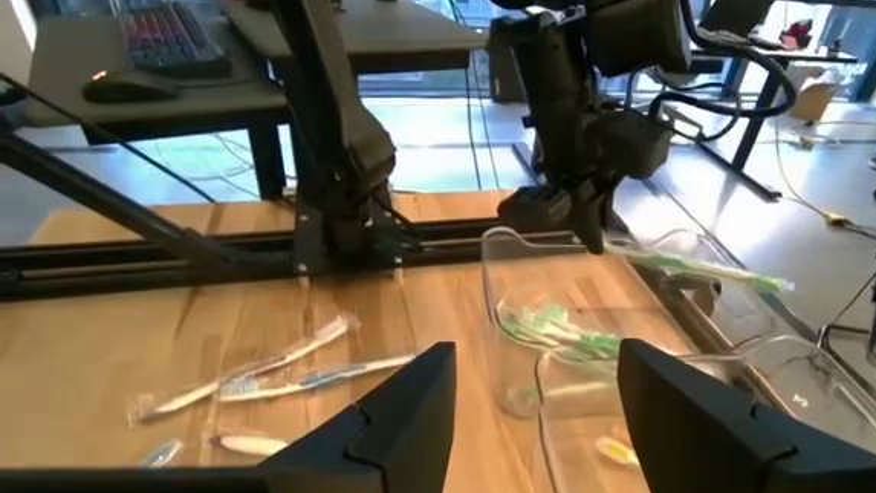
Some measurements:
Horizontally, the toothbrush @ (242, 389) is offset from the gripper to the left.
The forward offset of the toothbrush @ (242, 389) from the gripper's fingertips along the tool axis is 27.5 cm.
In this camera frame, the fingers aim at the toothbrush @ (242, 389) once they move down.
